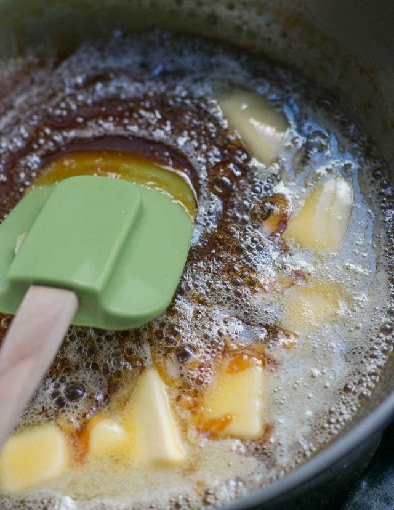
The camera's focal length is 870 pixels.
Operator: As seen in the photo, which lies farther from the camera: the spot at pixel (74, 161) or the melting butter cube located at (152, 422)? Answer in a sentence.
Robot: The spot at pixel (74, 161) is deeper.
Operator: Camera distance of the spot at pixel (223, 344), in centimeters? Answer in a sentence.
Robot: It's 27.7 cm away.
Operator: How much distance separates the camera from the spot at pixel (36, 431), in centimeters? Answer in a sentence.
Robot: It's about 26.7 cm away.
Operator: I'd like to know the distance between the melting butter cube located at (152, 422) and the spot at pixel (74, 161). (in centimeters) Tell me briefly.
Robot: Looks like 11.0 cm.
Operator: does the spot at pixel (72, 433) exceed 13 cm in distance from the camera
Write 1 for yes and 0 for no.
Robot: 1
